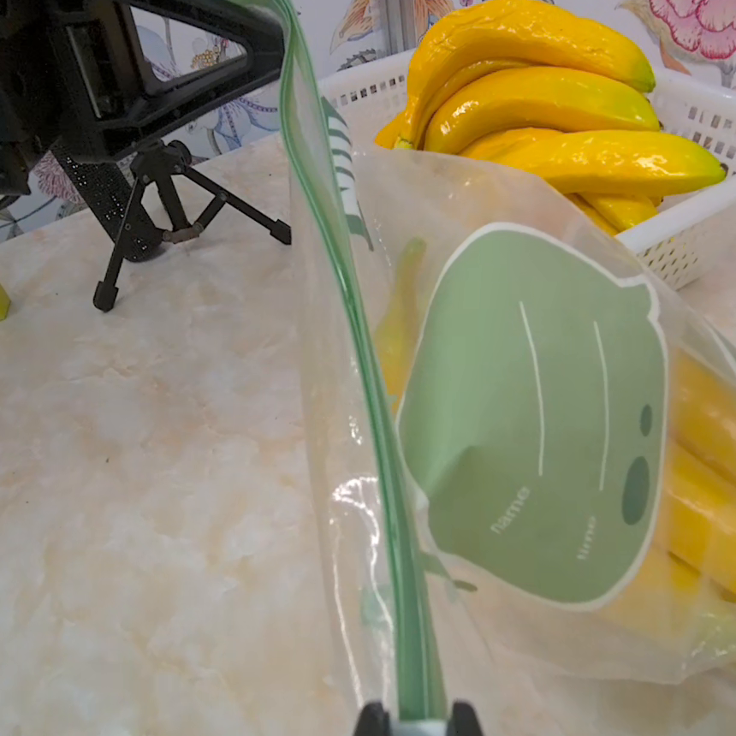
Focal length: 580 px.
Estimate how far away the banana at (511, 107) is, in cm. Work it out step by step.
True size ≈ 15.8 cm
Opposite edges: (433, 116), (640, 94)
Size in the image = √((640 - 433)² + (116 - 94)²) = 208 px
Depth = focal length × true size / size in the image = 580 × 15.8 / 208 = 44.1 cm
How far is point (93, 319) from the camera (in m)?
0.480
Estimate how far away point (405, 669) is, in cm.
9.0
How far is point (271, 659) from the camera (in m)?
0.281
